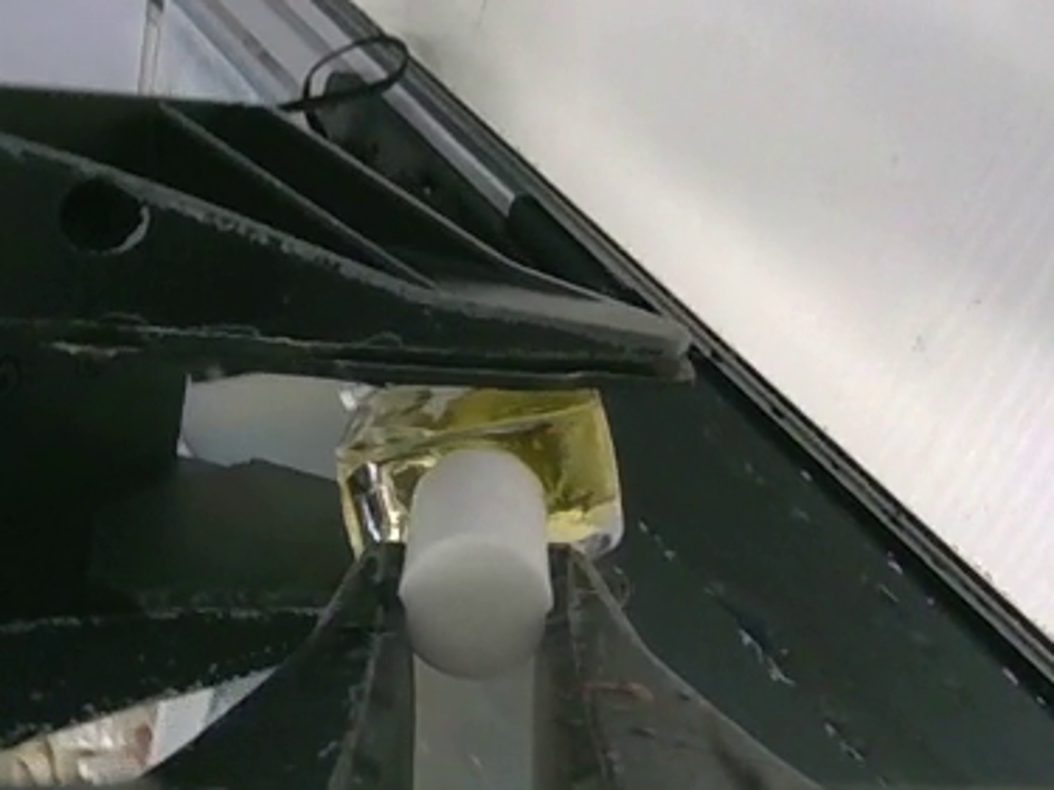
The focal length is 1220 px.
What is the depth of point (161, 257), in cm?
13.5
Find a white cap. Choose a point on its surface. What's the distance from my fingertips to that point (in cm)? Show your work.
Where the fingertips would meet: at (489, 561), depth: about 14.9 cm
White cap: at (476, 594), depth: about 12.0 cm
Ahead = object depth - fingertip depth = 12.0 - 14.9 = -2.9 cm
Right of the fingertips: about -0.1 cm
Down from the fingertips: about 0.0 cm
Total distance = sqrt(ahead^2 + right^2 + down^2) = sqrt((-2.9)^2 + (-0.1)^2 + 0.0^2) = 2.9 cm
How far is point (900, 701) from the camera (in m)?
0.37
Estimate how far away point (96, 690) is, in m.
0.15
